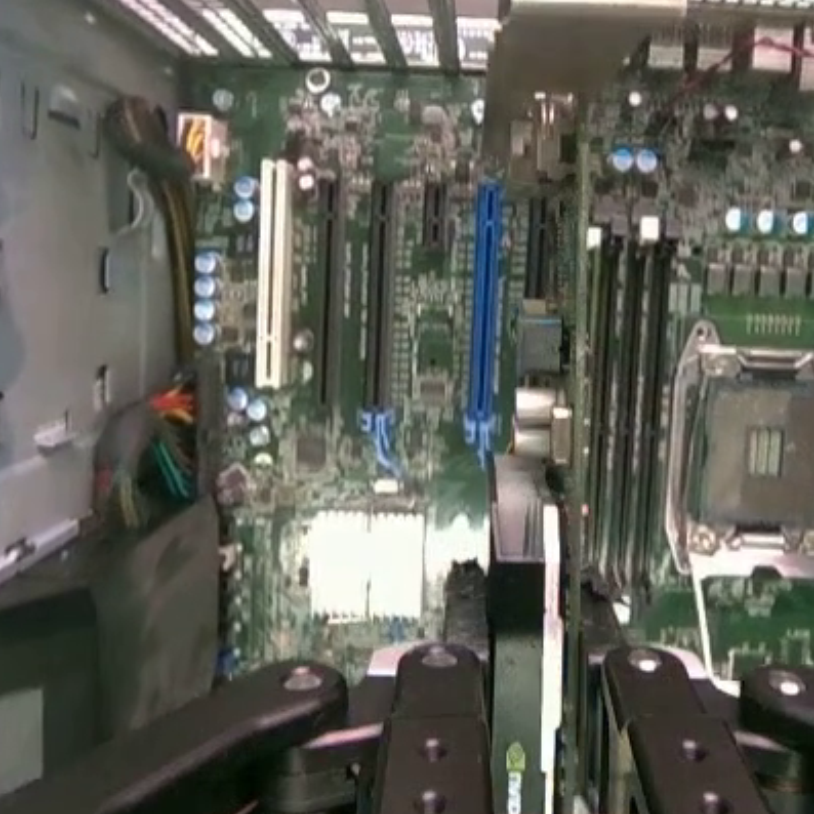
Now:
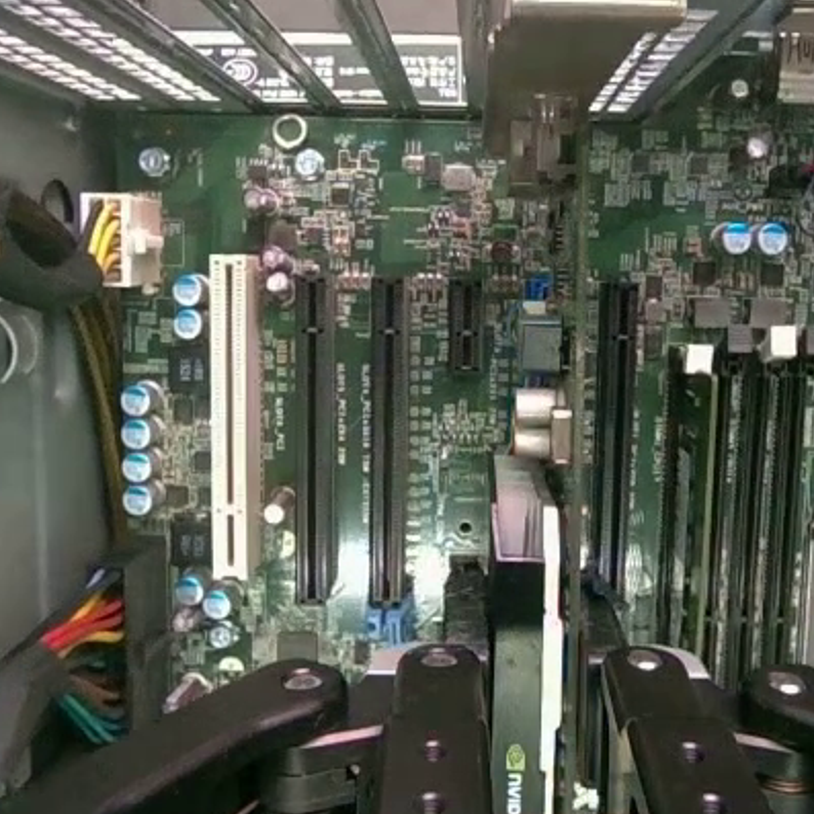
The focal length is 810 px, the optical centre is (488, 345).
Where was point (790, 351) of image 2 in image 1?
[655, 235]
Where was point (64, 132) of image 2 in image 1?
[165, 75]
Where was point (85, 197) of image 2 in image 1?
[181, 116]
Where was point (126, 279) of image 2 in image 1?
[206, 174]
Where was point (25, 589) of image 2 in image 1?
[133, 376]
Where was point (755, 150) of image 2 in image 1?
[634, 101]
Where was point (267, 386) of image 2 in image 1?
[296, 258]
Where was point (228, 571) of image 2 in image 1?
[266, 381]
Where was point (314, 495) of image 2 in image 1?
[327, 334]
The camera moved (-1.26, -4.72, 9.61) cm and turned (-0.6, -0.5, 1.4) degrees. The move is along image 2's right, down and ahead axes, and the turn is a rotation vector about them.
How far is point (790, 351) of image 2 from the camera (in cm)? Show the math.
Same point in image 1: (655, 235)
Lens distortion: small
Corrected for the turn = (655, 235) rotated by (0.6, 0.5, -1.4) degrees = (660, 222)
Disparity in x = 660 - 790 = -130 px
Pixels from centre = 660 - 488 = 172 px
Depth = (focal length * move right - pixels from centre * move ahead) / disparity = (810 * (-1.26) - 172 * 9.61) / (-130) = (-1020.6 - 1652.92) / (-130) = -2673.52 / (-130) = 20.6 cm
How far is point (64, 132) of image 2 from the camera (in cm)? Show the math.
Same point in image 1: (165, 75)
Lens distortion: small
Corrected for the turn = (165, 75) rotated by (0.6, 0.5, -1.4) degrees = (165, 74)
Disparity in x = 165 - 64 = 101 px
Pixels from centre = 165 - 488 = -323 px
Depth = (focal length * move right - pixels from centre * move ahead) / disparity = (810 * (-1.26) - (-323) * 9.61) / 101 = (-1020.6 - (-3104.03)) / 101 = 2083.43 / 101 = 20.6 cm
